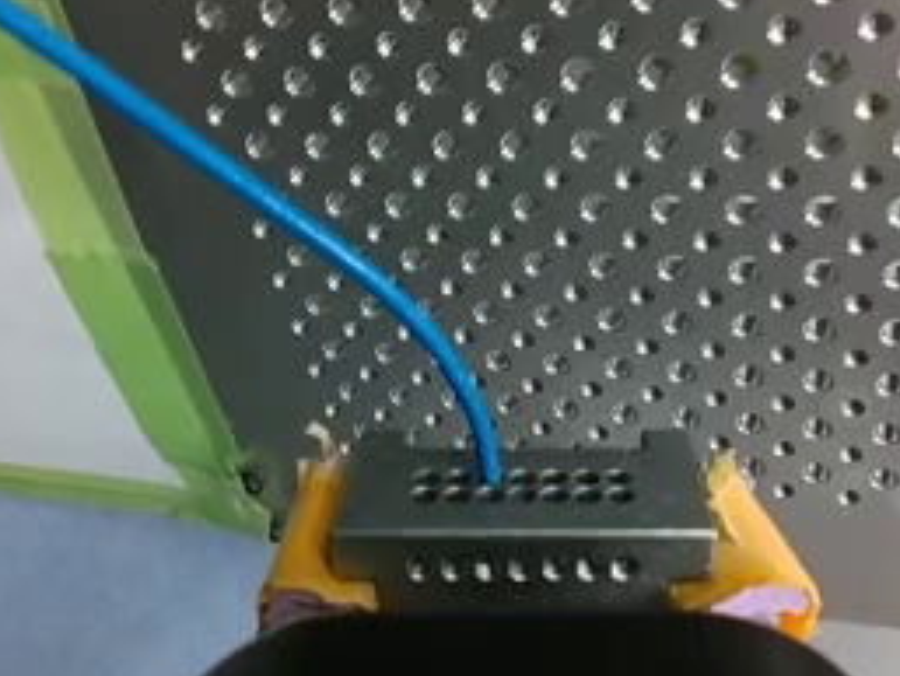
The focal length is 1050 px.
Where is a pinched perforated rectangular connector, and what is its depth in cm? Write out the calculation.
Location: (579, 537)
Edge pixels: (337, 520), (712, 520)
Apparent size = 712 - 337 = 375 px
Actual size ≈ 4.4 cm
Distance = focal length × actual size / apparent size = 1050 × 4.4 / 375 = 12.3 cm
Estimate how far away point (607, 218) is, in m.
0.296
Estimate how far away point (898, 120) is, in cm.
25.3
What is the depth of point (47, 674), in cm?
57.4
